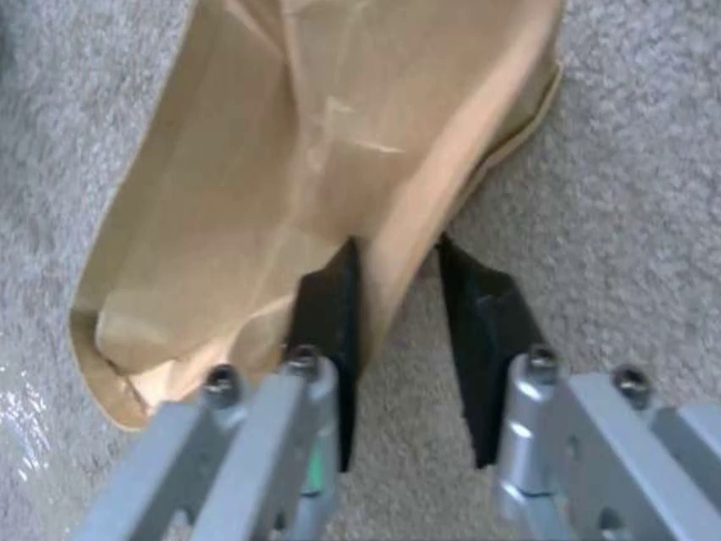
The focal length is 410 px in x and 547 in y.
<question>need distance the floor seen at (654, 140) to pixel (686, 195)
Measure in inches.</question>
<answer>Approximately 0.6 in</answer>
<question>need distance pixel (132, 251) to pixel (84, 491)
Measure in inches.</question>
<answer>Approximately 4.5 in</answer>
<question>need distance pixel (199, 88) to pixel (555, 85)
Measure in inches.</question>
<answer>Approximately 4.8 in</answer>
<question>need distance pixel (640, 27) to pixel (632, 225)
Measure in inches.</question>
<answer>Approximately 1.8 in</answer>
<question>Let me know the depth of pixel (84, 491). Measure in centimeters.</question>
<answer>Approximately 20.8 cm</answer>
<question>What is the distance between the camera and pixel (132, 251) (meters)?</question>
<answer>Approximately 0.160 m</answer>
